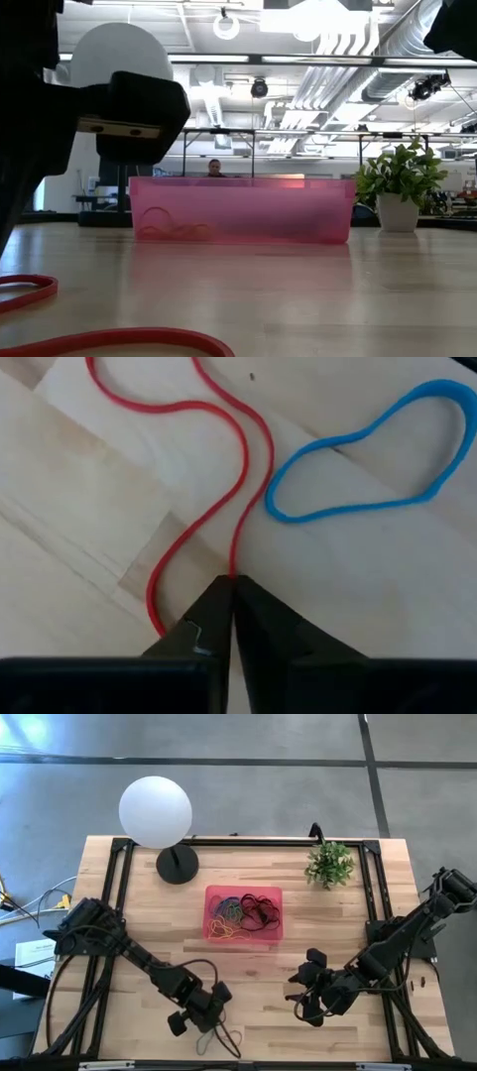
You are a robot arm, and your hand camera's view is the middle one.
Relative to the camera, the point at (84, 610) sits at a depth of 10 centimeters.
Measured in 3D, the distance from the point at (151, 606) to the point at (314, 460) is 7 centimeters.
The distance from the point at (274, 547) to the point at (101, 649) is 6 centimeters.
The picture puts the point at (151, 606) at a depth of 10 centimeters.
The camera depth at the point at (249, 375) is 11 centimeters.
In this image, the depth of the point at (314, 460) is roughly 11 centimeters.
